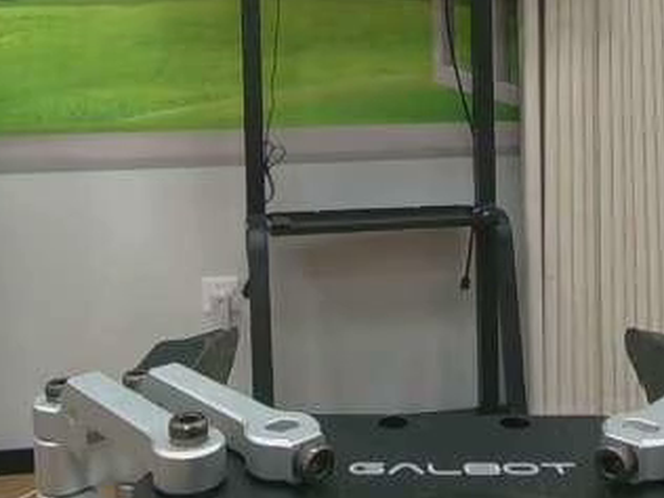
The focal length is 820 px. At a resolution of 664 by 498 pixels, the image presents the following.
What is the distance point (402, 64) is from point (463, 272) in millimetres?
521

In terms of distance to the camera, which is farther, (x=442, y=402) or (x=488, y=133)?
(x=442, y=402)

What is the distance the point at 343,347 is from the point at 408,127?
0.547m

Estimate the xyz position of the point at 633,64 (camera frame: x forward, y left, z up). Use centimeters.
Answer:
(177.8, -68.1, 41.6)

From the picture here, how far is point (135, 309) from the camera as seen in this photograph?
6.389ft

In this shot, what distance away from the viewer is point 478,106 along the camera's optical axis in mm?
1806

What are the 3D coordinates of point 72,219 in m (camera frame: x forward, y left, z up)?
(1.899, 0.582, 0.071)

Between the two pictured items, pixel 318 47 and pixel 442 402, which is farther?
pixel 442 402

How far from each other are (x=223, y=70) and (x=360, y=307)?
0.641 meters

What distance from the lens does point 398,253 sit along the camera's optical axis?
196.8 cm

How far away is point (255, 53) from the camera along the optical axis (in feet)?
5.661

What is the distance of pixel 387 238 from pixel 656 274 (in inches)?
24.77

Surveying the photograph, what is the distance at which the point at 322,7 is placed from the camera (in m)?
1.848

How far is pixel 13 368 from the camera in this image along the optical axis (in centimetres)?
195.1

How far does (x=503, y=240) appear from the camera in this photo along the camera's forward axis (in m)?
1.735

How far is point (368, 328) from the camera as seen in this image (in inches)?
78.59

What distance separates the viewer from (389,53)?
6.161 ft

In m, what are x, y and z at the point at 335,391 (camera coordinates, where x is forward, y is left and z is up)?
(2.017, -0.011, -0.336)

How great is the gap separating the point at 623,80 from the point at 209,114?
94.2 centimetres

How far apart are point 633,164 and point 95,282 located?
1.253 m
